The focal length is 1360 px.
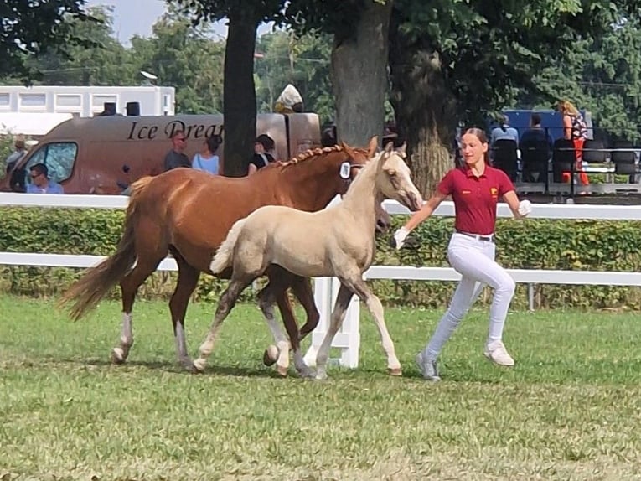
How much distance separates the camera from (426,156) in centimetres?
2409

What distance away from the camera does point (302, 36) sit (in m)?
24.8

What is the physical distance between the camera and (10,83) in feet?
262

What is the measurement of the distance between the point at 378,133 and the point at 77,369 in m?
11.6

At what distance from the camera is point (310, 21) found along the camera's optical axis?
74.3 feet

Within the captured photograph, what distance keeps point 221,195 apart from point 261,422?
3.03 m

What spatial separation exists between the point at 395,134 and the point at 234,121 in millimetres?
3579

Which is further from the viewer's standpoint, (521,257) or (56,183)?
(56,183)

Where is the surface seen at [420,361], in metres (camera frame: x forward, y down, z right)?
(10.44, 0.93, 0.77)

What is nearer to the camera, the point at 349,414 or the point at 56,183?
the point at 349,414

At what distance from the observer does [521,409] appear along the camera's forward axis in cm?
880

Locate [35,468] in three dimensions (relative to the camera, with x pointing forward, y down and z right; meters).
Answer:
(6.99, 1.17, -1.47)

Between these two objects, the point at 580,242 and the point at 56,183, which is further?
the point at 56,183

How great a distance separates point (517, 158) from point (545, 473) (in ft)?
71.1

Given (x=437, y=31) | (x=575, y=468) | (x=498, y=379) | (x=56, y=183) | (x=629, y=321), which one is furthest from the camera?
(x=56, y=183)

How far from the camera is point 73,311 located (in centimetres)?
1144

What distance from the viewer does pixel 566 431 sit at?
8.08 meters

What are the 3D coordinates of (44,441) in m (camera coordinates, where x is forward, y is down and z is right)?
(7.61, 1.12, -1.54)

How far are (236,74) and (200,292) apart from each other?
8.35 meters

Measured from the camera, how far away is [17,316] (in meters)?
15.2

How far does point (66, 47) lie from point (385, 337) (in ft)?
64.3

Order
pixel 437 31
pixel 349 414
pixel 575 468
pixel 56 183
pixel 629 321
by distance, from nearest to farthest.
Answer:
pixel 575 468, pixel 349 414, pixel 629 321, pixel 437 31, pixel 56 183

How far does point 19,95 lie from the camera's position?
7369cm
